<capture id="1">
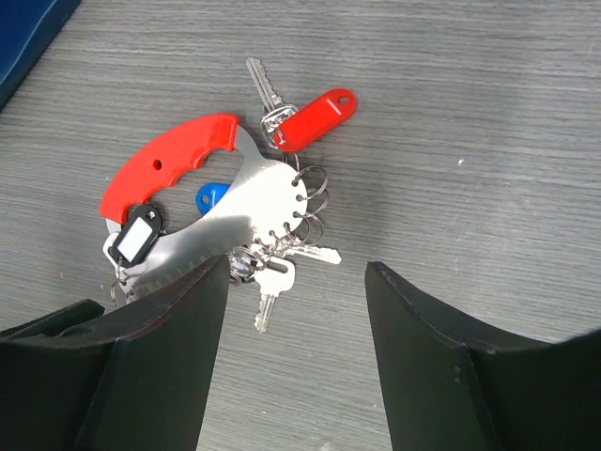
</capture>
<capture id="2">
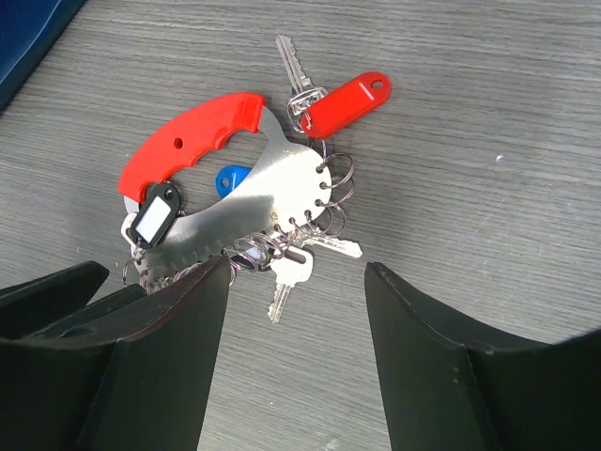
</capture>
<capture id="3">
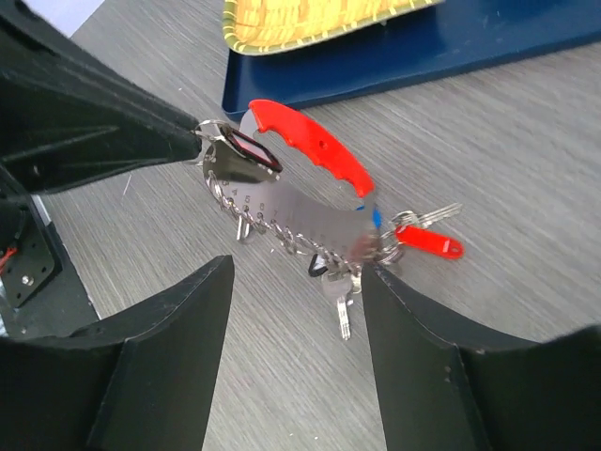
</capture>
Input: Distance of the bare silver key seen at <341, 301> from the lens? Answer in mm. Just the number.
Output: 276
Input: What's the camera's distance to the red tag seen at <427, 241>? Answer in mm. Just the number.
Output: 259
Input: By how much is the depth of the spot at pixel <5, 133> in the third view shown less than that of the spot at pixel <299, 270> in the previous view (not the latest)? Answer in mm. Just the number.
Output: 69
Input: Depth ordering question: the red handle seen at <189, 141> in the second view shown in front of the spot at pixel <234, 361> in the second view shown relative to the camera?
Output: Yep.
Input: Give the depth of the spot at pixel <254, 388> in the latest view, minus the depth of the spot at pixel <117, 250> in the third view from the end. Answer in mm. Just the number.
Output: 39
